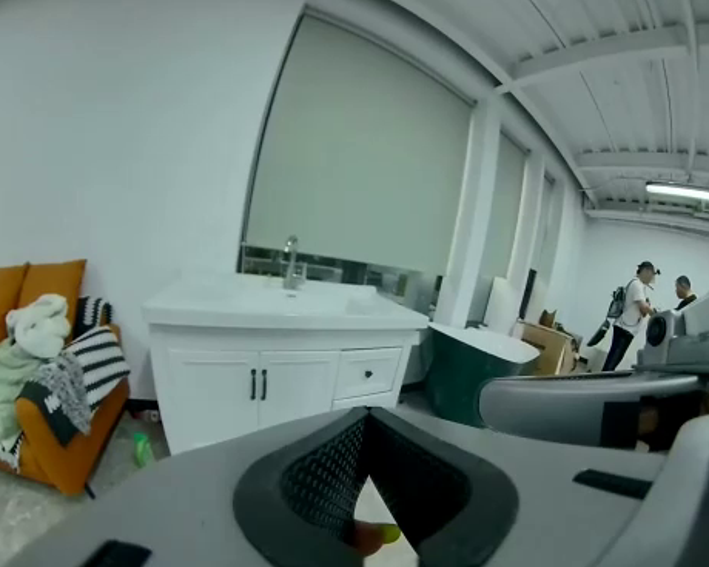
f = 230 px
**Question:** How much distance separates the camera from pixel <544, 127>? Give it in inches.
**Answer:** Approx. 70.8 inches

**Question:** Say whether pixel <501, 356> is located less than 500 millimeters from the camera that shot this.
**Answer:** No

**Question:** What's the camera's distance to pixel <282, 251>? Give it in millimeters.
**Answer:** Approx. 1349 millimeters

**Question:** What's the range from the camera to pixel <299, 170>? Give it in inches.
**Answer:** Approx. 50.5 inches

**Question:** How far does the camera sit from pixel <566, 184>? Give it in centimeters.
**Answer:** Approx. 242.0 centimeters

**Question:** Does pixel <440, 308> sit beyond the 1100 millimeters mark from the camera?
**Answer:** Yes

